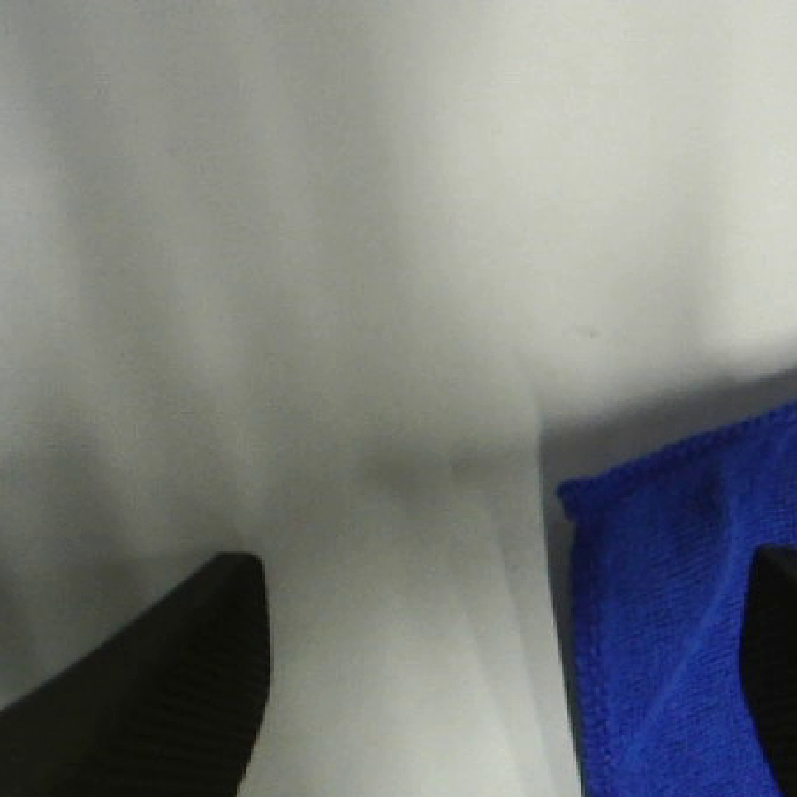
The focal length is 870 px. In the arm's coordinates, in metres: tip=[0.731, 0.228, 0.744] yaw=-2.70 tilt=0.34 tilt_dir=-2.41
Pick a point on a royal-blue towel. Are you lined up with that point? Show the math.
Royal-blue towel: pixel (672, 525)
Where the gripper would land: (466, 562)
Offset right in the picture: about 0.033 m
Offset up in the picture: about 0.004 m
Picture right, in the arm's axes = (cos(yaw), sin(yaw)) = (cos(-2.70), sin(-2.70)) = (-0.904, -0.427)
Picture up, in the arm's axes = (-sin(yaw), cos(yaw)) = (0.427, -0.904)
Move = offset right * picture right + offset up * picture up = 0.033 * (-0.904, -0.427) + 0.004 * (0.427, -0.904) = (-0.028, -0.018) m
Goal = tip + move = (0.731, 0.228) + (-0.028, -0.018) = (0.703, 0.210) m
Distance to move = sqrt((-0.028)^2 + (-0.018)^2) = 0.033 m
Lined up (within 0.02 m)? 0.033 >= 0.02, so no
